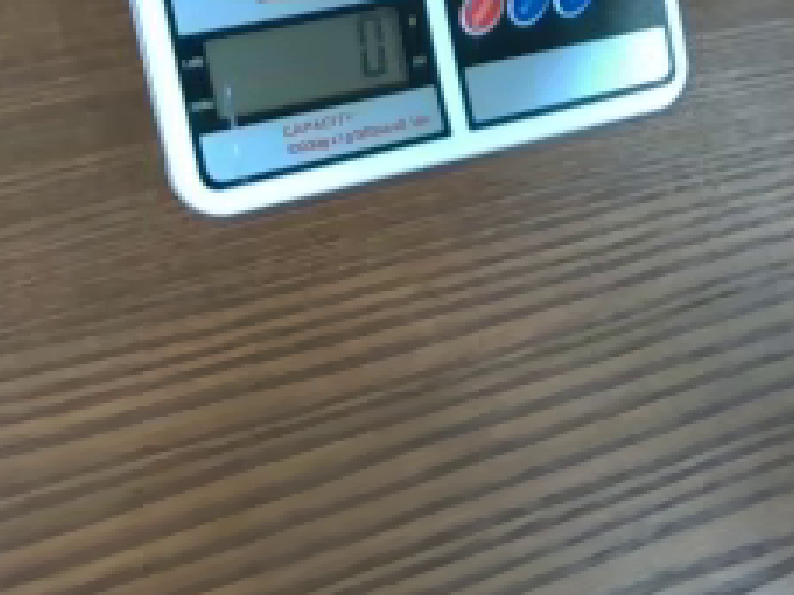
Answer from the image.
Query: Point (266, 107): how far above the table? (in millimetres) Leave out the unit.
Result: 17
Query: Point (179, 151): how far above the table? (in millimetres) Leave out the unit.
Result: 16
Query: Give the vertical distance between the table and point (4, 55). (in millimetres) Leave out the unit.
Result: 0
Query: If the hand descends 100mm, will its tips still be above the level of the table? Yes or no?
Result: Yes.
